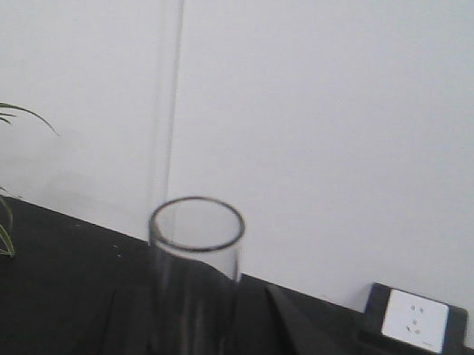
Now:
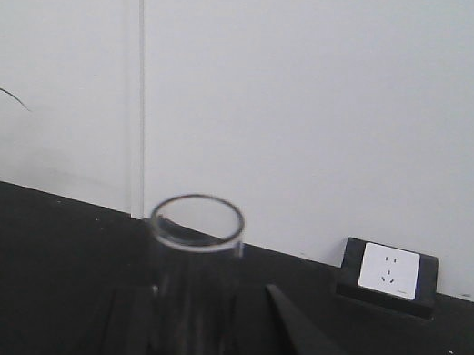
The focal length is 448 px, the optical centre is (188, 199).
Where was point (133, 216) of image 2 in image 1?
hidden
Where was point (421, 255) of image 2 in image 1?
[450, 306]
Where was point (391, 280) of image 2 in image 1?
[417, 331]
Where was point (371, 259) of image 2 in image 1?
[396, 307]
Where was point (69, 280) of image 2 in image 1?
[83, 309]
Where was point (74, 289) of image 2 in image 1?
[87, 319]
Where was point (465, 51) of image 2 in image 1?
out of view
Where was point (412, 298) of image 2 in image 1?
[439, 351]
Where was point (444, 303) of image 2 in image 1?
out of view
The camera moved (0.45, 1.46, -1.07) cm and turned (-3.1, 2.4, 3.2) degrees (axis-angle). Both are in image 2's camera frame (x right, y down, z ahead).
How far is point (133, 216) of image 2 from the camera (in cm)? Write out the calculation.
Same point in image 1: hidden, so can't triangulate
Estimated depth ≈ 99.8 cm
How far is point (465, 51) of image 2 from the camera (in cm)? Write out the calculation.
Same point in image 1: out of view, so can't triangulate
Estimated depth ≈ 64.8 cm
